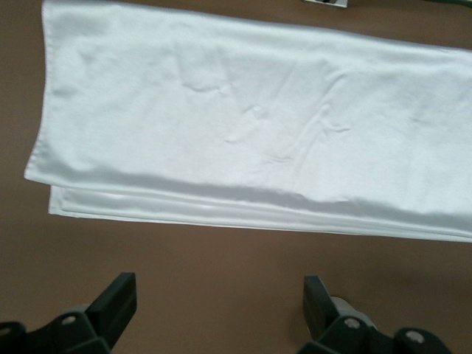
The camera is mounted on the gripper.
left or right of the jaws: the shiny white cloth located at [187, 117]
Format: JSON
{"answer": "left"}

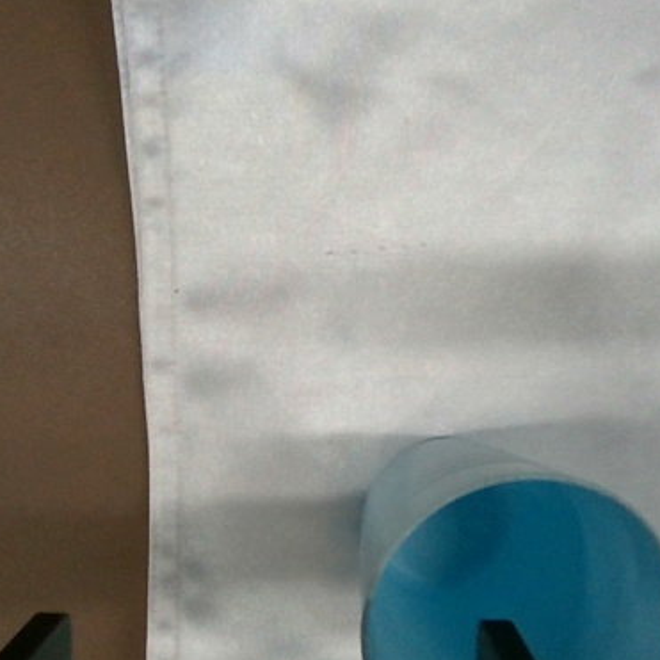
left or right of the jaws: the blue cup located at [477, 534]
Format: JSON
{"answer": "right"}

